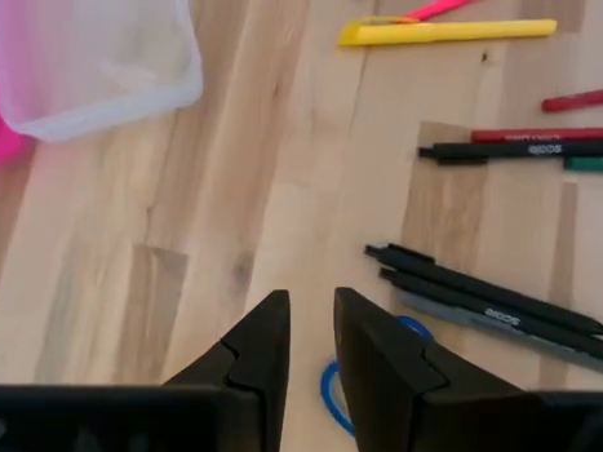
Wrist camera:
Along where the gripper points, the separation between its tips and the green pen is 0.153 metres.
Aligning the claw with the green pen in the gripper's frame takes 0.180 metres right and 0.010 metres up.
